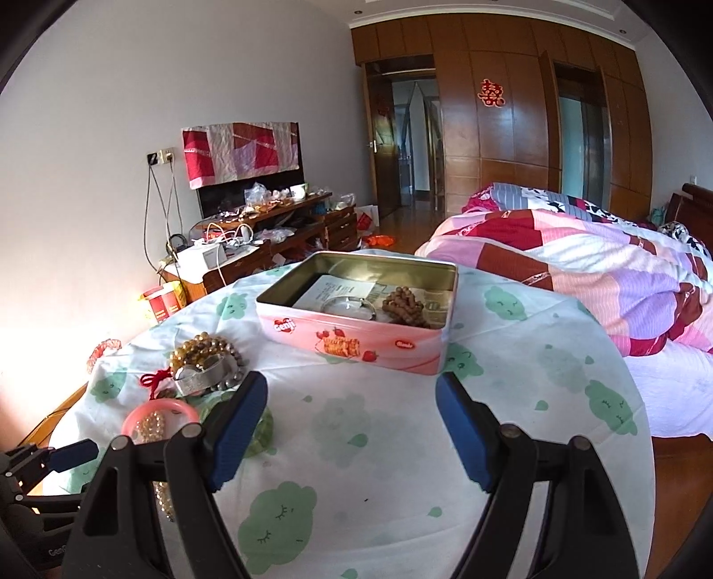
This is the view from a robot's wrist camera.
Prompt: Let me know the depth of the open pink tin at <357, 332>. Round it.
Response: 0.24 m or so.

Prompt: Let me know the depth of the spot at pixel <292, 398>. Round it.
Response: 0.22 m or so.

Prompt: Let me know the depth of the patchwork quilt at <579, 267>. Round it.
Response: 0.46 m or so.

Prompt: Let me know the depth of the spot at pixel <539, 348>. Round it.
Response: 0.22 m or so.

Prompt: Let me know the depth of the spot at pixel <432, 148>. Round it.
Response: 3.44 m or so.

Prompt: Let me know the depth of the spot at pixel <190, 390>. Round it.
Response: 0.21 m or so.

